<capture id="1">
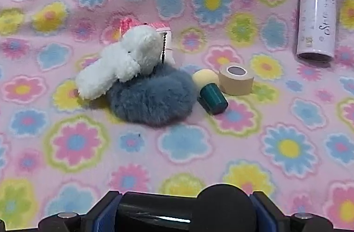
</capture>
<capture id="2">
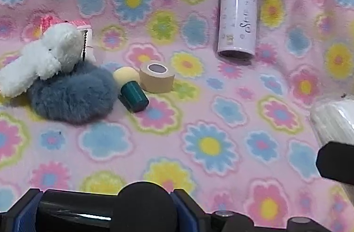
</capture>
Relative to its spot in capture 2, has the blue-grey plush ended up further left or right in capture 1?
right
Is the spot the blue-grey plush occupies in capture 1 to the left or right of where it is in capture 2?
right
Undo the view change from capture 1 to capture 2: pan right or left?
left
